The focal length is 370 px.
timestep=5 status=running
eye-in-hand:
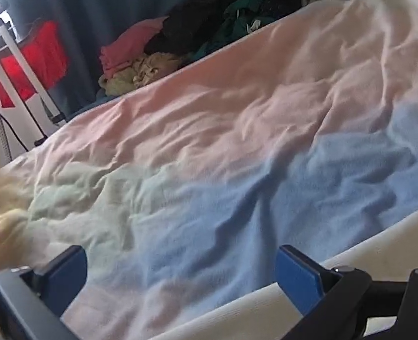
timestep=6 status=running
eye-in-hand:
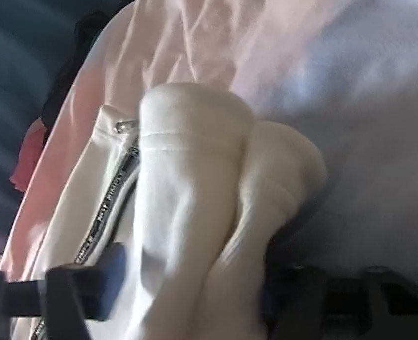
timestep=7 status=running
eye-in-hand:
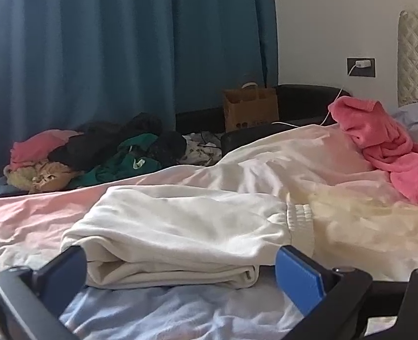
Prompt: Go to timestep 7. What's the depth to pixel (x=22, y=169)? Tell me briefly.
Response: I'd estimate 1444 mm.

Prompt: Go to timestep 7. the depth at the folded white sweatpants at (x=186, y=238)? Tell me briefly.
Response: Looks like 534 mm.

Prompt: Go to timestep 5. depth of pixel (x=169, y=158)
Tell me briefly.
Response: I'd say 419 mm.

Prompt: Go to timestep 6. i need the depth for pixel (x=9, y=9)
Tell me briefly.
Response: Pixel (x=9, y=9) sits about 1214 mm away.

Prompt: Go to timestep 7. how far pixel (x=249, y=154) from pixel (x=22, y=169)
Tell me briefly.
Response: Close to 1034 mm.

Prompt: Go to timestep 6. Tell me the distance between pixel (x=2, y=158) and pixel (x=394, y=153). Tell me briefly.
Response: About 1505 mm, straight-line.

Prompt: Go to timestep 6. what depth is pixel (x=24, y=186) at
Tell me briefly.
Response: 1222 mm or so.

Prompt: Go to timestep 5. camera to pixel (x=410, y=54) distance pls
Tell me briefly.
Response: Around 396 mm.

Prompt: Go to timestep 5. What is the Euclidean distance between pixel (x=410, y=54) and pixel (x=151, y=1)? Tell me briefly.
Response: The distance is about 1309 mm.

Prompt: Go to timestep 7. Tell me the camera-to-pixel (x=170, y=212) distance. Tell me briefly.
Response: 587 mm, roughly.

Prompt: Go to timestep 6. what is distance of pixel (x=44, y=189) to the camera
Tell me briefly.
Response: The depth is 389 mm.

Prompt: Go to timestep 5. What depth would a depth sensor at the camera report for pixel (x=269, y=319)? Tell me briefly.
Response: Around 200 mm.

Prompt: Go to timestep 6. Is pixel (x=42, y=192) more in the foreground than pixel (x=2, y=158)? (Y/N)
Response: Y

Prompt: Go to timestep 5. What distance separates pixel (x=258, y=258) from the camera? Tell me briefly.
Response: Estimated at 256 mm.

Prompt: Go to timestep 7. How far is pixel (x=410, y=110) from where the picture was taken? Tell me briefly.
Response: Roughly 1044 mm.

